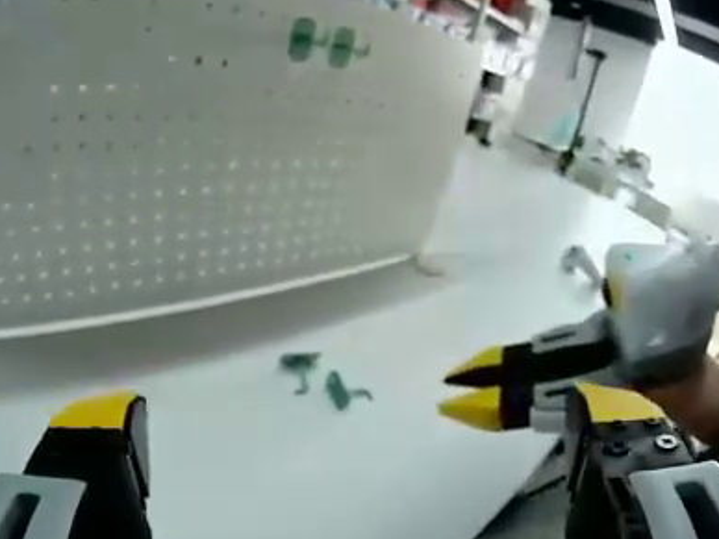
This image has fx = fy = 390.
Question: how far is it the white table at (236, 501) to the white pegboard mounting plate at (162, 128)
Answer in a sentence.
Answer: The white table at (236, 501) and the white pegboard mounting plate at (162, 128) are 325 millimetres apart.

Question: If I'm looking through this camera, how far away is the white table at (236, 501)? Answer in a sentence.
Answer: From where the picture was taken, the white table at (236, 501) is about 270 millimetres away.

Question: distance from the spot at (110, 412) to the spot at (438, 323)? Answer in a sentence.
Answer: The vector from the spot at (110, 412) to the spot at (438, 323) has a length of 495 millimetres.

